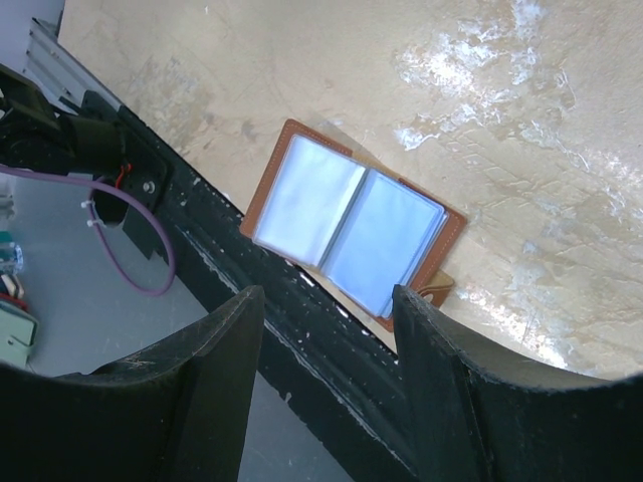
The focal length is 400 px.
Question: How far from the surface at (614, 83) is the surface at (378, 209)?
Answer: 15.6 cm

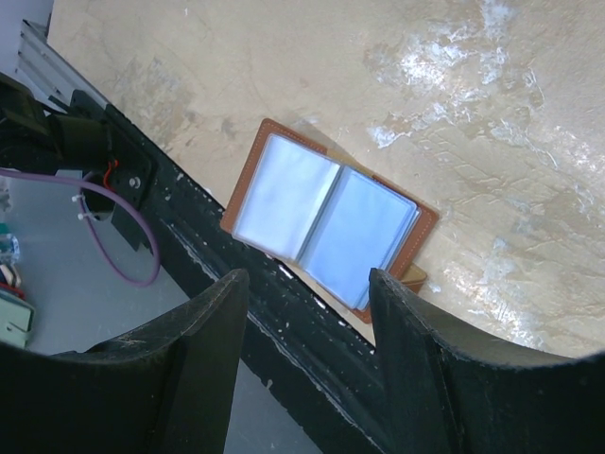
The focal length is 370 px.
Question: How far from the surface at (35, 196) is the surface at (210, 343)?
Answer: 67.0 cm

